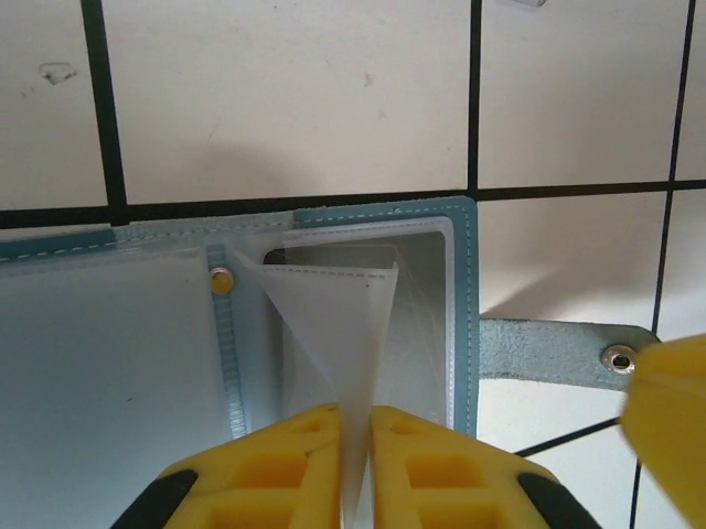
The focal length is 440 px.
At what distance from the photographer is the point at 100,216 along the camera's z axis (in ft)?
0.323

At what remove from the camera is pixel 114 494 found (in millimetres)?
105

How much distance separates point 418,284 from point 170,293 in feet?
0.231

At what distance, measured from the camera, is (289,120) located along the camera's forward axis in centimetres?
11.1

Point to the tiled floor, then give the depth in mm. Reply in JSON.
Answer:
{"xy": [287, 100], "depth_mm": 110}

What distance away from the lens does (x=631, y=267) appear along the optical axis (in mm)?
175

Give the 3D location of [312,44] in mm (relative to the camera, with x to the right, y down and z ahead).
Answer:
(-10, -57, 110)

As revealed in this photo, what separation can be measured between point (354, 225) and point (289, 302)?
28 millimetres

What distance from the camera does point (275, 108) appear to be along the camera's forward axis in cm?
10.9

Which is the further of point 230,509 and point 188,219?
point 188,219

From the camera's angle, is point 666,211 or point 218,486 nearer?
point 218,486

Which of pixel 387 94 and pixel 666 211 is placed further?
pixel 666 211

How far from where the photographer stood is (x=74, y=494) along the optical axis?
4.01 inches

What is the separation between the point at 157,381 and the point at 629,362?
0.128 meters

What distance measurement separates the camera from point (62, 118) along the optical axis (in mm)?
92

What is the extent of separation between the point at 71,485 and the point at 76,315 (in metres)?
0.040

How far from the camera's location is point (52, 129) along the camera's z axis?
92 millimetres

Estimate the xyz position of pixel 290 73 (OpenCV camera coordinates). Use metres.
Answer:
(-0.015, -0.049, 0.109)
